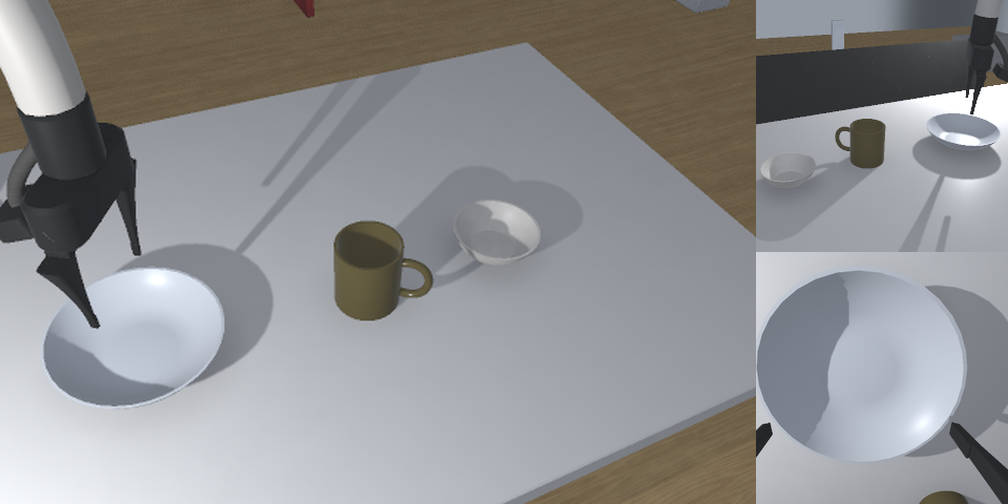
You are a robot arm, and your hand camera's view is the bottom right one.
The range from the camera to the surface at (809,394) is 180 mm.
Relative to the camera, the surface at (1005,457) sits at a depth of 252 mm.
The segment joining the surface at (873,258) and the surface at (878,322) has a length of 54 mm.
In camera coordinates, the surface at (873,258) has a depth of 144 mm.
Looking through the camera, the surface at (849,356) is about 174 mm away.
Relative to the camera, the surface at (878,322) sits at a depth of 160 mm.
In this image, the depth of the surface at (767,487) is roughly 245 mm.
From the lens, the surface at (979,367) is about 195 mm away.
